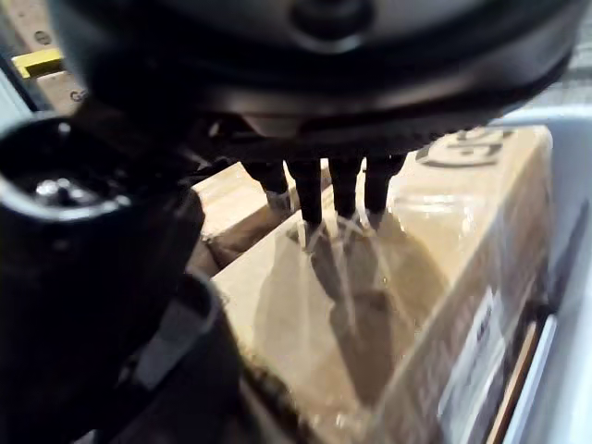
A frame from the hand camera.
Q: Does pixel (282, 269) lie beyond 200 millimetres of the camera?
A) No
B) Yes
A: A
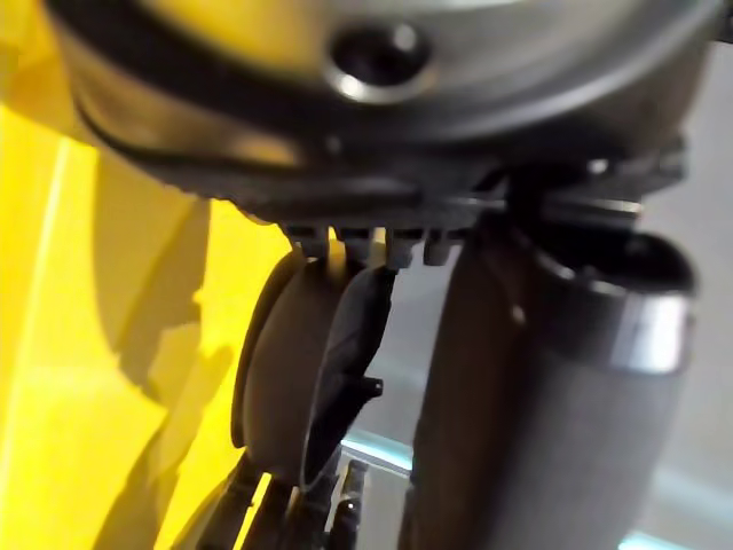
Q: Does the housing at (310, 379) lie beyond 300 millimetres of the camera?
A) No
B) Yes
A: A
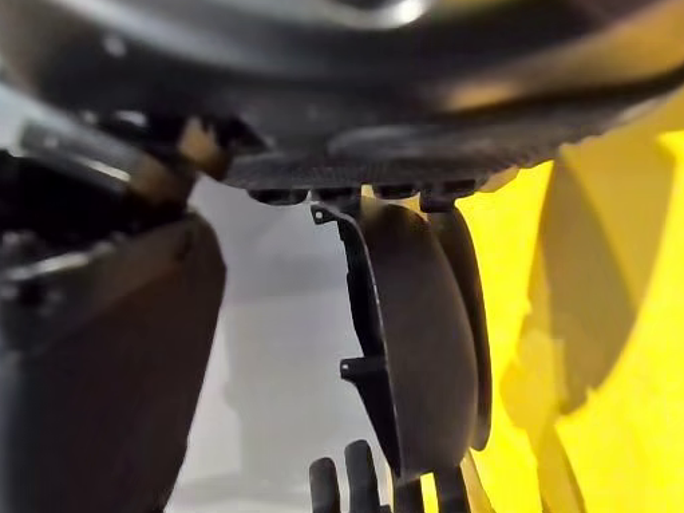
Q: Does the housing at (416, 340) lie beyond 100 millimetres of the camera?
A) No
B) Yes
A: B
